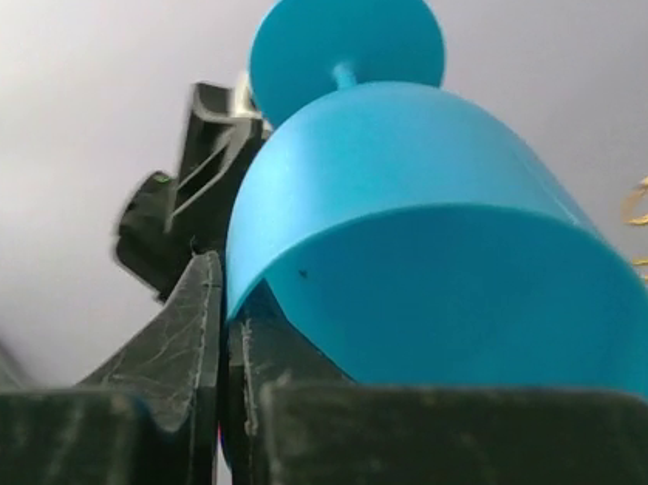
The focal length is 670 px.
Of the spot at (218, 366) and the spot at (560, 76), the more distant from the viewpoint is the spot at (560, 76).
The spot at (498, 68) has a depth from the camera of 0.788 m.
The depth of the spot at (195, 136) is 0.355 m.
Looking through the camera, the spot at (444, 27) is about 0.774 m away.
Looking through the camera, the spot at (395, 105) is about 0.129 m away.
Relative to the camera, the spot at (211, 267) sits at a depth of 0.136 m.
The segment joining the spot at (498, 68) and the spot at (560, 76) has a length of 0.071 m.
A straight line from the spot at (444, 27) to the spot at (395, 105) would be 0.693 m long.
